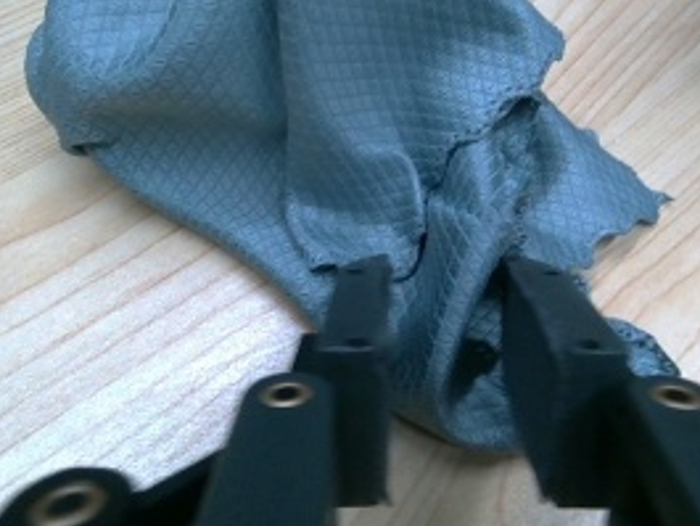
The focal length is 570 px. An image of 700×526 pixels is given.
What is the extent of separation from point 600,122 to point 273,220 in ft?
0.302

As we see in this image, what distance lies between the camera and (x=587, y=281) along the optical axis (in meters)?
0.105

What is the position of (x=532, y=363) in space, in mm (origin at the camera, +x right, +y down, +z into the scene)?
(25, 14, 77)

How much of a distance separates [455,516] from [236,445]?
0.169 ft

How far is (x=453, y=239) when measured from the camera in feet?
0.315

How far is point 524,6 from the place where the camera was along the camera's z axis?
3.90 inches

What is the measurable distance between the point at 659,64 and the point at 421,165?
0.100 m

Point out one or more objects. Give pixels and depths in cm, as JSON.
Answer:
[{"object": "cloth", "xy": [360, 101], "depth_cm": 10.0}]

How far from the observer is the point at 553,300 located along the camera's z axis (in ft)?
0.264

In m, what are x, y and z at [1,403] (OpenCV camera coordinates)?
(-0.064, 0.026, 0.110)

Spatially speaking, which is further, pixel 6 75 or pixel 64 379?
pixel 6 75

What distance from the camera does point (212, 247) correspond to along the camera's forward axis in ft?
0.377

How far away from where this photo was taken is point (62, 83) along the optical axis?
0.103 metres

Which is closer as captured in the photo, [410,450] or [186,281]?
[410,450]

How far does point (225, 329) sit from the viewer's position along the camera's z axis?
0.117 m

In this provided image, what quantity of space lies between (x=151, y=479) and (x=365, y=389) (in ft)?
0.166

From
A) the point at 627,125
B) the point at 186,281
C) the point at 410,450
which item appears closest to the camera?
the point at 410,450

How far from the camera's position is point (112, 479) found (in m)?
0.062
